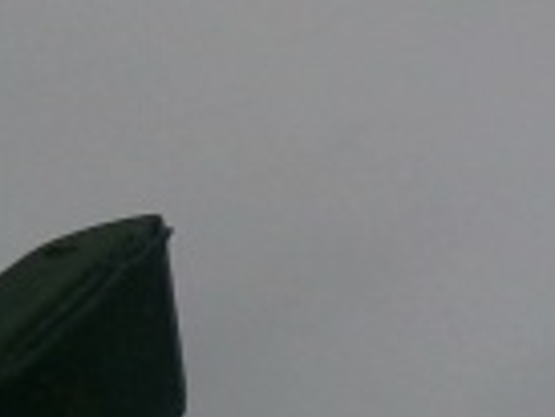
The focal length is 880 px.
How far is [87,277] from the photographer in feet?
0.27

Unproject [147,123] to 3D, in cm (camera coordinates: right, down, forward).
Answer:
(-3.2, -2.3, 24.8)

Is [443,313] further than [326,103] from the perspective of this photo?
No

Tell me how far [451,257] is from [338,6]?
0.384 feet

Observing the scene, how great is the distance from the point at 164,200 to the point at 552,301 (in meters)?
0.10

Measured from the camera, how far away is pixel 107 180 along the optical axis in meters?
0.23

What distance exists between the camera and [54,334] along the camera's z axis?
0.249 feet

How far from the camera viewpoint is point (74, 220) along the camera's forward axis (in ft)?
0.73

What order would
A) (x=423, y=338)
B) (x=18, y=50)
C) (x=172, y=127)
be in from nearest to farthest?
(x=423, y=338) < (x=172, y=127) < (x=18, y=50)

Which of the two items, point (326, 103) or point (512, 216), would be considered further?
point (326, 103)

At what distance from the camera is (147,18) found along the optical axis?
28.6cm

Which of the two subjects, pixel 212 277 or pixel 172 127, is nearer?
pixel 212 277

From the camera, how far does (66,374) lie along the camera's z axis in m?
0.08

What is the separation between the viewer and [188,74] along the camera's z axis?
0.863 ft

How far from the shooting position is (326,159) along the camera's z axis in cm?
23.4

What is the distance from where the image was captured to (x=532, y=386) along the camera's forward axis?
0.583 ft

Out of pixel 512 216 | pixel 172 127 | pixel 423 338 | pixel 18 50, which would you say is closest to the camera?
pixel 423 338

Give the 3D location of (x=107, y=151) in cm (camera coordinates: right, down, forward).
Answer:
(-4.1, -1.4, 23.9)

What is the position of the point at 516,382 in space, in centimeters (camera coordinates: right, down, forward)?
(4.9, 3.7, 17.9)

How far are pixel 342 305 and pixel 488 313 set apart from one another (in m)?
0.03

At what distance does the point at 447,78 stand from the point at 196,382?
12.4 cm

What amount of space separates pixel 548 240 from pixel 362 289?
0.05 m
